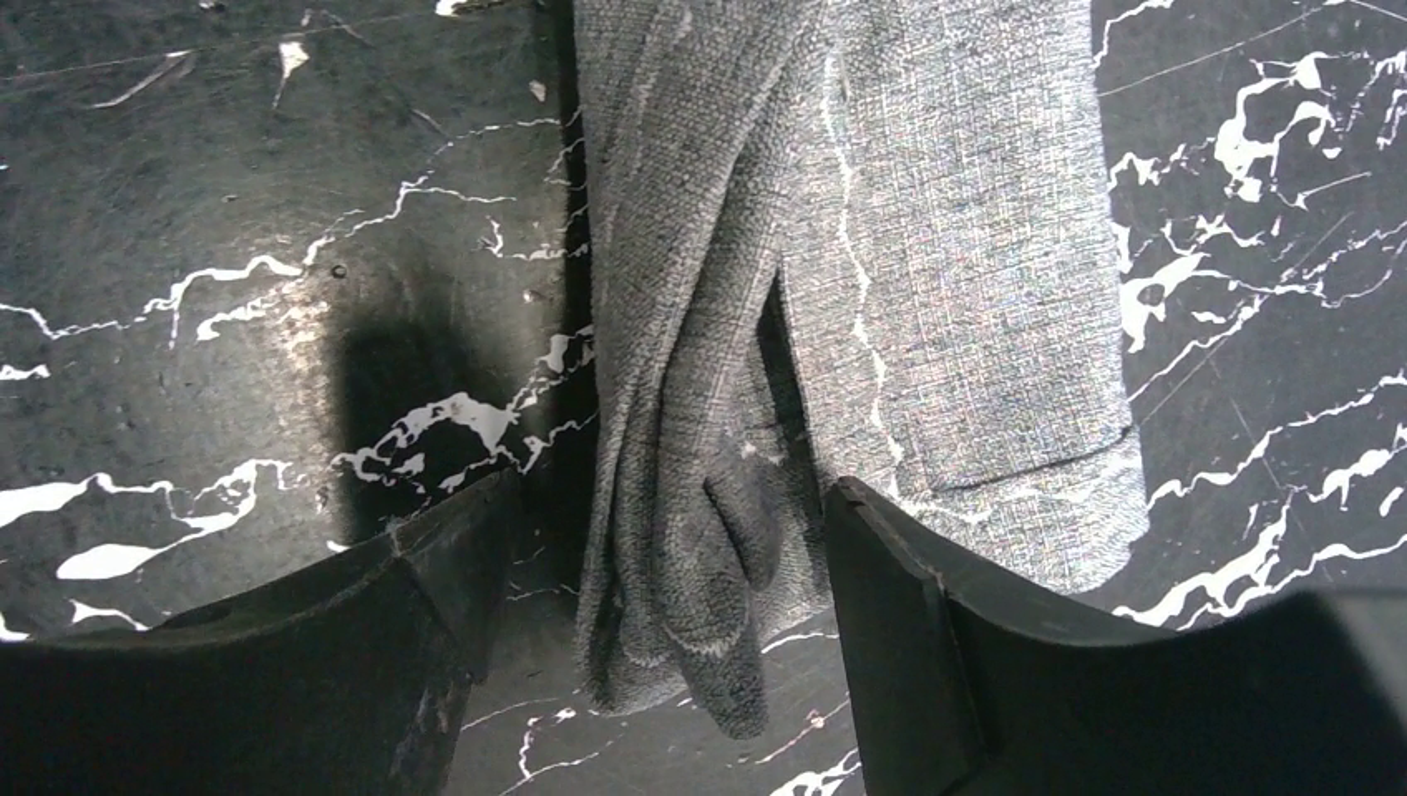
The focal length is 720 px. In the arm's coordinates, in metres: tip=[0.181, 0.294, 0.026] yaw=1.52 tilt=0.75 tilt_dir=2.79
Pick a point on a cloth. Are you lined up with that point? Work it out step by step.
Cloth: pixel (856, 274)
Where the gripper would land, going straight down: (666, 490)
Gap right in the picture ≈ 0.040 m
Gap up in the picture ≈ 0.044 m
Picture right, in the arm's axes = (cos(yaw), sin(yaw)) = (cos(1.52), sin(1.52)) = (0.051, 0.999)
Picture up, in the arm's axes = (-sin(yaw), cos(yaw)) = (-0.999, 0.051)
Move = gap right * picture right + gap up * picture up = 0.040 * (0.051, 0.999) + 0.044 * (-0.999, 0.051) = (-0.042, 0.042) m
Goal = tip + move = (0.181, 0.294) + (-0.042, 0.042) = (0.139, 0.336) m
Distance to move = sqrt((-0.042)^2 + 0.042^2) = 0.059 m
Lined up (within 0.02 m)? 0.059 >= 0.02, so no
